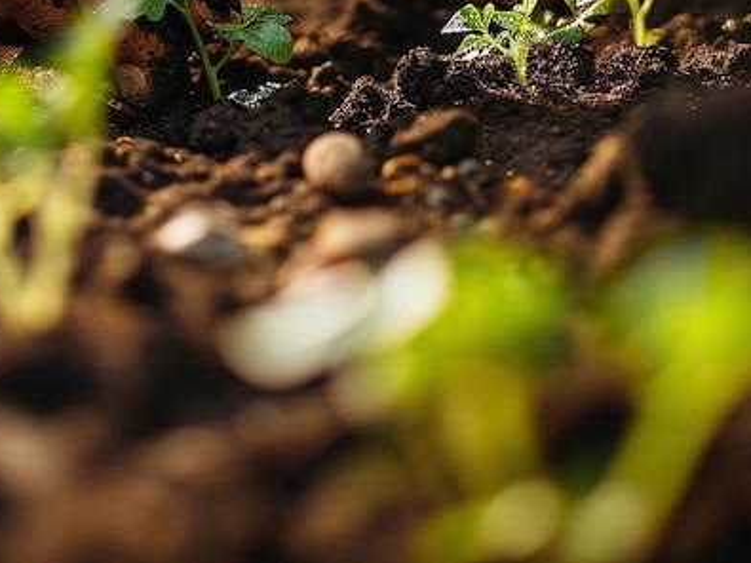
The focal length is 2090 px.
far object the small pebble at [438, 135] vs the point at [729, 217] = small pebble at [438, 135]
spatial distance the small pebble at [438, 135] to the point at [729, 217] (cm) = 11.1
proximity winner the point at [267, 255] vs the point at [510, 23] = point at [267, 255]
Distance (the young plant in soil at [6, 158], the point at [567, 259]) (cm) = 16.4
